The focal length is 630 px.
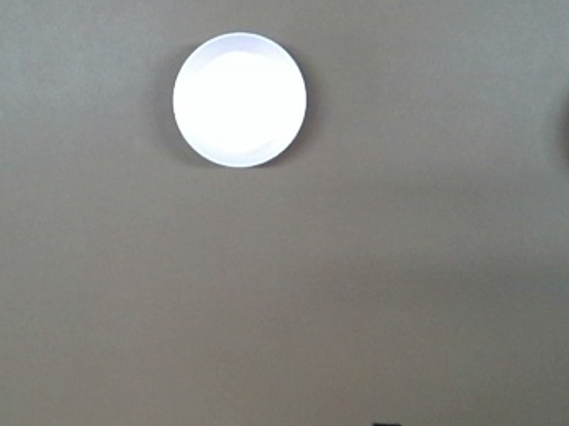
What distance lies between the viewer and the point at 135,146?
2.000ft

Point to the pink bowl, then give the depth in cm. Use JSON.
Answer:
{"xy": [240, 99], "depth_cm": 59.7}

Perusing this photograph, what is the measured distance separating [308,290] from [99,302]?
0.702ft

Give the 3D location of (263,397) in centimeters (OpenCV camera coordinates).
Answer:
(-2.3, 19.3, 65.4)

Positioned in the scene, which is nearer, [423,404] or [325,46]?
[325,46]

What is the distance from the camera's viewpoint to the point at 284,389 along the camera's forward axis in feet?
2.14

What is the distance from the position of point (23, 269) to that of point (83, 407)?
160 millimetres

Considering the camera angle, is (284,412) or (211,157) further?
(284,412)

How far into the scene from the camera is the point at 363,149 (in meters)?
0.62

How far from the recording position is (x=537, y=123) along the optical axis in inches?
24.73

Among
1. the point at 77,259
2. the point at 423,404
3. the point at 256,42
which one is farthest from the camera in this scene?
the point at 423,404

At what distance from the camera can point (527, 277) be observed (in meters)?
0.65

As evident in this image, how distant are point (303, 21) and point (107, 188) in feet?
0.82

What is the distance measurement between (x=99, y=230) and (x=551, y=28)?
18.75 inches

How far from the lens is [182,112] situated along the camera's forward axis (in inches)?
22.85

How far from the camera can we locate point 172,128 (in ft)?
2.00

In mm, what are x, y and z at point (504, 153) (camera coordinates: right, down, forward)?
(212, -58, 631)

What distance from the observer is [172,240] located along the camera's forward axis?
625 mm
